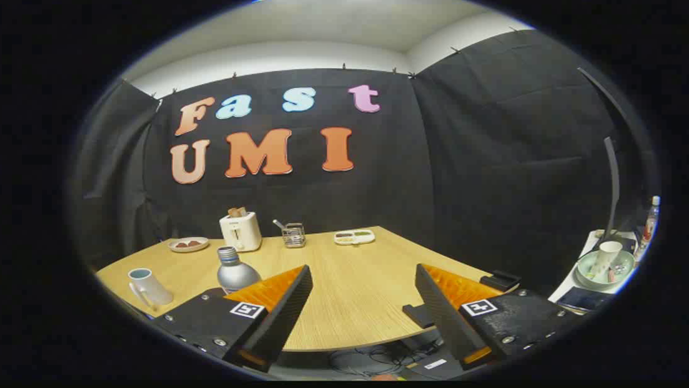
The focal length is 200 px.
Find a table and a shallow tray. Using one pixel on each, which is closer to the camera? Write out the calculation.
Table: pixel (351, 290), depth ≈ 41.7 cm
Shallow tray: pixel (355, 236), depth ≈ 85.6 cm
Compare the depths: 41.7 < 85.6
Closer to the camera: table
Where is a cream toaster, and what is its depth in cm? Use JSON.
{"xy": [240, 230], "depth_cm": 66.9}
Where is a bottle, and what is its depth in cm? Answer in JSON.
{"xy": [236, 271], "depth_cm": 23.4}
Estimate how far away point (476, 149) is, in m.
0.886
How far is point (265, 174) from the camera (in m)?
0.979
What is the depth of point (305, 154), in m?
1.030
